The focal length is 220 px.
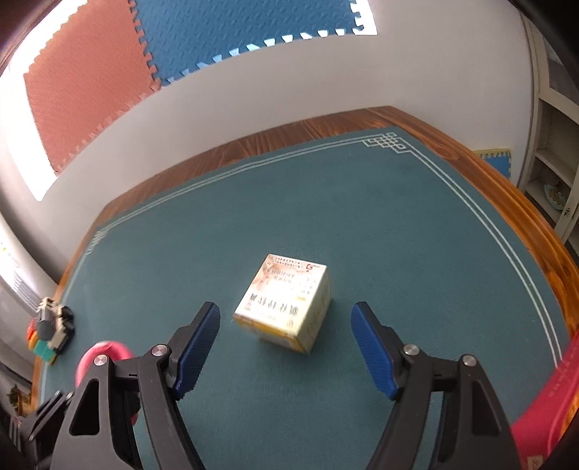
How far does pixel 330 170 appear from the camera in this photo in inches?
12.00

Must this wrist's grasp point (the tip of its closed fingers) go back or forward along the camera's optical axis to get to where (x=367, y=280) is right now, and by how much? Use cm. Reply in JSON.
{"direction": "forward", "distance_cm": 4.8}

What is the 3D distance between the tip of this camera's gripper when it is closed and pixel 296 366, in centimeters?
5.4

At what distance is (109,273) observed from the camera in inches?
11.64

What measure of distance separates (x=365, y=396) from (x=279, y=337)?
7.4cm

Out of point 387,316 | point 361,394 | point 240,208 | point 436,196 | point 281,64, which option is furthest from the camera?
point 281,64

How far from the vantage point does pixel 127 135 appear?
463mm

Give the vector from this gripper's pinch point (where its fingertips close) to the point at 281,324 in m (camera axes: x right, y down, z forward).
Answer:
(-0.003, 0.008, -0.006)

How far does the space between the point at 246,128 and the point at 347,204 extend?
0.418m

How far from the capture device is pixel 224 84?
0.429m

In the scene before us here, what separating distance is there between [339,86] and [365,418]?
2.098ft

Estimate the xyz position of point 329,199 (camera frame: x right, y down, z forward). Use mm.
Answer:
(54, -57, 260)

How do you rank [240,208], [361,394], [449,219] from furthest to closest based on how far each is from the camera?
[240,208] → [449,219] → [361,394]

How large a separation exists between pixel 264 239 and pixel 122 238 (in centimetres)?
32.7

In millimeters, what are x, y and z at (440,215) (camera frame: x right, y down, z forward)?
(169, -34, 198)

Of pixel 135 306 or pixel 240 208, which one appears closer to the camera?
pixel 135 306

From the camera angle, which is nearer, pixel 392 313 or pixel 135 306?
pixel 392 313

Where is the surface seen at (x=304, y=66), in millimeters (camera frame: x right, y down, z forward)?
(48, -446, 414)

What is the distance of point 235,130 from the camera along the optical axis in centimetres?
52.1

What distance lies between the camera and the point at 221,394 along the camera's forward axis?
14.1 cm

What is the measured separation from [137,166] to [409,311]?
73.2 centimetres

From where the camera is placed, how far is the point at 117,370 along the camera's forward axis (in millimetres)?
59

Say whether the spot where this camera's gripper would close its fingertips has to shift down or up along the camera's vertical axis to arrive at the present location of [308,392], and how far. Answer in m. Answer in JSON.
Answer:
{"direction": "down", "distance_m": 0.065}

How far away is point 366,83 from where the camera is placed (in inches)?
17.53

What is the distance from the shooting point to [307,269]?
0.144 metres

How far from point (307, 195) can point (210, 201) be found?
158 millimetres

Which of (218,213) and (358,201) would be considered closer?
(358,201)
